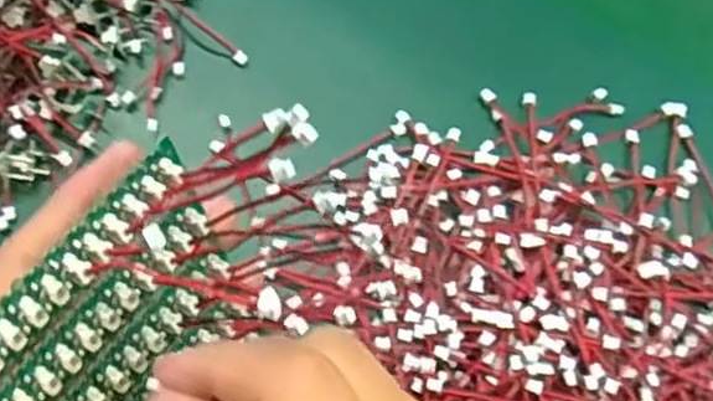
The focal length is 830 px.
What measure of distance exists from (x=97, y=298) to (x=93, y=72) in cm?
13.0

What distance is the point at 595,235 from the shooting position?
0.306 metres

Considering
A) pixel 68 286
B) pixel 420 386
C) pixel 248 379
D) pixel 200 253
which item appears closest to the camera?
pixel 248 379

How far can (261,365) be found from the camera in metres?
0.173

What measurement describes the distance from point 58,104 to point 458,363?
0.171 m

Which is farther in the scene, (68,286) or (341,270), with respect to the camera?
(341,270)

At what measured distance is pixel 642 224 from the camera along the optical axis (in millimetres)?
307

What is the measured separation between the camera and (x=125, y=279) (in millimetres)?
215

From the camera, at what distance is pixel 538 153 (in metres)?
0.320

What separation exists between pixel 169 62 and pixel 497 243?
5.56 inches

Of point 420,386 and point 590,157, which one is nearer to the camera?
point 420,386

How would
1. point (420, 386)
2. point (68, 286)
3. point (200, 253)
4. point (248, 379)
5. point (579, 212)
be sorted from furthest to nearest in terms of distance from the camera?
point (579, 212), point (420, 386), point (200, 253), point (68, 286), point (248, 379)

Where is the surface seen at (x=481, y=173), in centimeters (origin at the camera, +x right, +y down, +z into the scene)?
(4.5, -0.9, 31.3)

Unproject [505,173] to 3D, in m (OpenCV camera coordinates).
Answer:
(0.054, -0.009, 0.314)

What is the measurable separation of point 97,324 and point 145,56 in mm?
150

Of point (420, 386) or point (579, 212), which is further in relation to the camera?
point (579, 212)

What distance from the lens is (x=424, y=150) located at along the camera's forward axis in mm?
312

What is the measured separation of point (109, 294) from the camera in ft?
0.691

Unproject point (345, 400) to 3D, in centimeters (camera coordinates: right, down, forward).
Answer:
(-0.2, 4.0, 16.6)

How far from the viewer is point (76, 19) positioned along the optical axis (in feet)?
1.034

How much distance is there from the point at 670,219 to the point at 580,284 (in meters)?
0.049

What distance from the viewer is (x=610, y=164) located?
0.321 meters

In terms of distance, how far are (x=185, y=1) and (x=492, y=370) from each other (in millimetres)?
184
